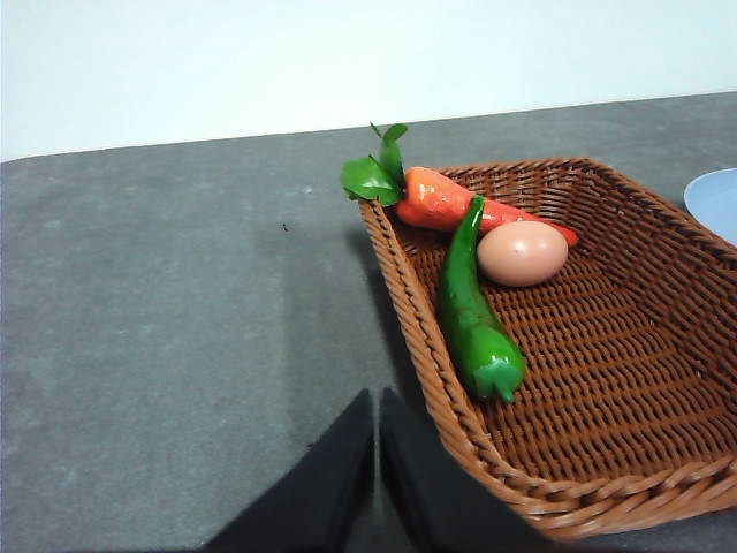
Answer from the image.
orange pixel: no orange in view
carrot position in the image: (443, 202)
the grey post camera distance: not in view
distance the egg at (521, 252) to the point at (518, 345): 6.2cm
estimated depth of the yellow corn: not in view
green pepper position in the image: (472, 311)
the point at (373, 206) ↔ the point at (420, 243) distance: 6.7cm
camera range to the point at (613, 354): 30.4cm
